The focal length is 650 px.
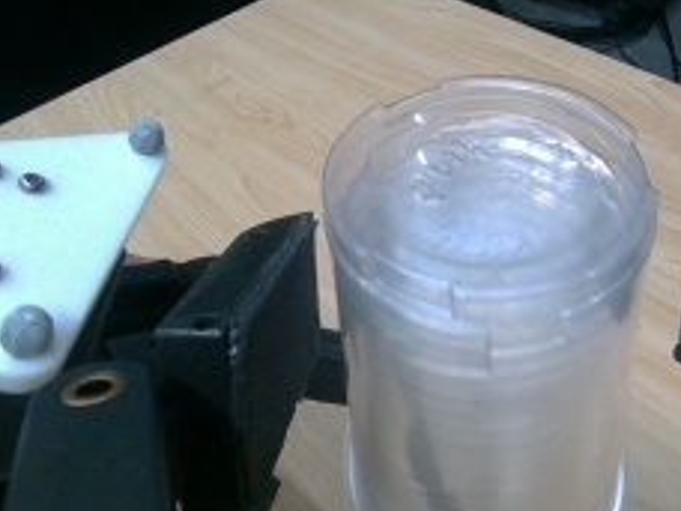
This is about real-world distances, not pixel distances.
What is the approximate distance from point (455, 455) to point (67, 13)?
1141 millimetres

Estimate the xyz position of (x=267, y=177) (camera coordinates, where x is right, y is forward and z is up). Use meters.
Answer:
(-0.042, 0.398, 0.047)

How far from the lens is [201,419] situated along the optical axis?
74 mm

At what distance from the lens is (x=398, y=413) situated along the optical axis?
4.29 inches

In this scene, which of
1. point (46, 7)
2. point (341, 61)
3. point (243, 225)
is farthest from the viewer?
point (46, 7)

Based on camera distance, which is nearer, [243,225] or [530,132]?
[530,132]

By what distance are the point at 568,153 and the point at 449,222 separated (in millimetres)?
25

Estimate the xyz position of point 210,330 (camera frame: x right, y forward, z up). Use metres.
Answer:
(-0.013, 0.071, -0.008)

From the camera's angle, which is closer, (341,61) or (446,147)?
(446,147)

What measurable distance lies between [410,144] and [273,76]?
383 mm

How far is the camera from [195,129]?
443 millimetres

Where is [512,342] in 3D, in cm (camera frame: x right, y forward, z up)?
(2.5, 9.1, -1.2)

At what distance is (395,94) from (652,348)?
24.4 cm

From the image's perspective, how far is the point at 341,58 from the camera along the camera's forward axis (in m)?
0.479

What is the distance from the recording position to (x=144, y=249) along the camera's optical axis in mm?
374

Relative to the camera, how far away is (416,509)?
127 mm

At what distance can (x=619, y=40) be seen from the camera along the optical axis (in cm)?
151.6

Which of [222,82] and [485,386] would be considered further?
[222,82]

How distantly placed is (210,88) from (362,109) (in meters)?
0.115

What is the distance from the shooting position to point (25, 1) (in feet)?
3.376

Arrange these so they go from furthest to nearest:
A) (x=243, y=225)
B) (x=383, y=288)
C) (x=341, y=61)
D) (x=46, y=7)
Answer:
(x=46, y=7) → (x=341, y=61) → (x=243, y=225) → (x=383, y=288)

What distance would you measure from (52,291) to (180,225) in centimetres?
27.4

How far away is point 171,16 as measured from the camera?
1.190m
